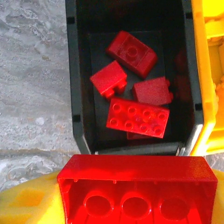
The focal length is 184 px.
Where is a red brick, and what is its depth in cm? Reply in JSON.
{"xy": [137, 179], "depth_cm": 7.2}
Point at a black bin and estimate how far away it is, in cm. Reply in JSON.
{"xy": [74, 93], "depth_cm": 16.3}
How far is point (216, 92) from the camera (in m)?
0.237
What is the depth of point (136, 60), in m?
0.229
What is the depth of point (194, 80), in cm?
17.3
